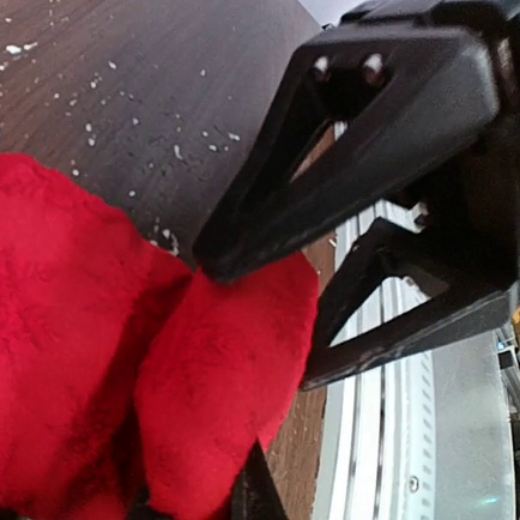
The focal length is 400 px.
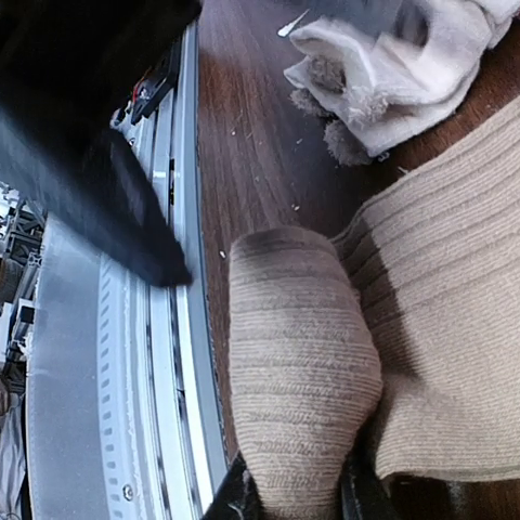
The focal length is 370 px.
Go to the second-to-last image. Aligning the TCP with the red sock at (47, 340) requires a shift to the left.
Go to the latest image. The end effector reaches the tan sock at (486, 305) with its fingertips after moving 4.1 centimetres to the right, 4.8 centimetres up and 0.1 centimetres forward.
